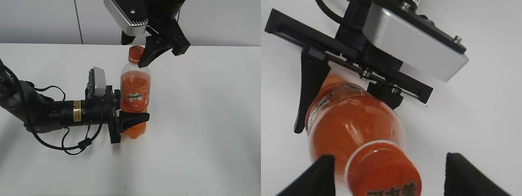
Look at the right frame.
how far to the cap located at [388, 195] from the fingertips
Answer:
1.4 cm
